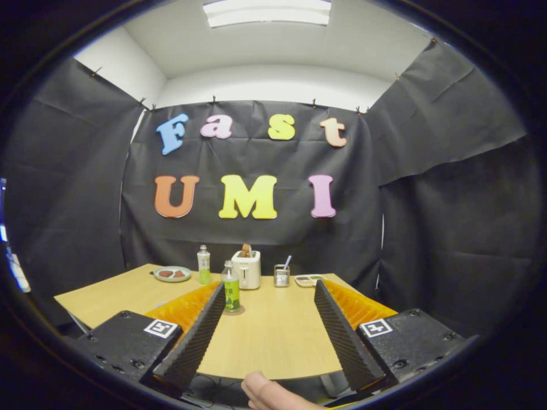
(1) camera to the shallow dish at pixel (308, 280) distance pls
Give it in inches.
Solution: It's about 32.4 in away.
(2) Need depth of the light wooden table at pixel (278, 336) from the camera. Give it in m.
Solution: I'd say 0.363 m.
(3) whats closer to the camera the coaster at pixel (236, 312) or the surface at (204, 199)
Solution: The coaster at pixel (236, 312) is nearer.
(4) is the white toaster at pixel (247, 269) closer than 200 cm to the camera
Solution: yes
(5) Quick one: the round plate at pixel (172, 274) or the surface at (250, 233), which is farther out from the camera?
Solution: The surface at (250, 233) is the more distant one.
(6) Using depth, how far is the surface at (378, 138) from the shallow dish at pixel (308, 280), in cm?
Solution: I'd say 115.8 cm.
